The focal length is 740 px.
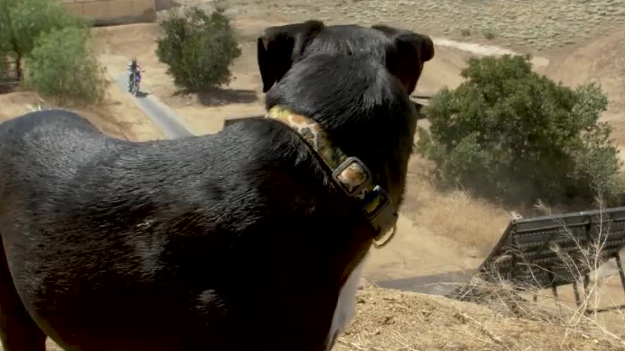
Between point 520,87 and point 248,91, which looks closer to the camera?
point 520,87

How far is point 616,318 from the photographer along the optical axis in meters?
8.02

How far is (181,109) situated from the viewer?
1105 inches

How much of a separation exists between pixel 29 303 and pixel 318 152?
1254 millimetres

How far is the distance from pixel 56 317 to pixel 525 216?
667 inches

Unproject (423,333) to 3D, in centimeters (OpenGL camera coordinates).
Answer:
(80, -113, -532)

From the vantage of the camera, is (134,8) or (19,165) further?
(134,8)

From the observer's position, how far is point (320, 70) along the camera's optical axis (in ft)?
7.78

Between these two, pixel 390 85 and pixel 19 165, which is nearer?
pixel 390 85

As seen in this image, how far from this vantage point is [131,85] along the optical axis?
2993cm

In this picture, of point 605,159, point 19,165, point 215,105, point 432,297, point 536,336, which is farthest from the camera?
point 215,105

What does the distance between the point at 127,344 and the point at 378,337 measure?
3060 millimetres

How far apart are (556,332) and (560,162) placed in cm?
1606

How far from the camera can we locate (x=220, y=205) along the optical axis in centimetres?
223

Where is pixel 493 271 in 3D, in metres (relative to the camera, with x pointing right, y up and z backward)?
(1.62, -0.87, -6.62)

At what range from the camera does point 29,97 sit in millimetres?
21341

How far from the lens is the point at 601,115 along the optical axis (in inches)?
1061

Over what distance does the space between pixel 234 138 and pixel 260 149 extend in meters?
0.12

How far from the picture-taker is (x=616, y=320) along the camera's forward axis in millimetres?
7204

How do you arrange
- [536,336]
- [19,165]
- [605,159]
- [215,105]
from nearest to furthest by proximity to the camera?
1. [19,165]
2. [536,336]
3. [605,159]
4. [215,105]

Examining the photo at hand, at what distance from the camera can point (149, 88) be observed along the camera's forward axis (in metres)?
31.4

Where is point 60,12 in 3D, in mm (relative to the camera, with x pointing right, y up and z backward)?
(-8846, 5758, -26741)

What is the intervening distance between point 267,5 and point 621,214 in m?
40.5
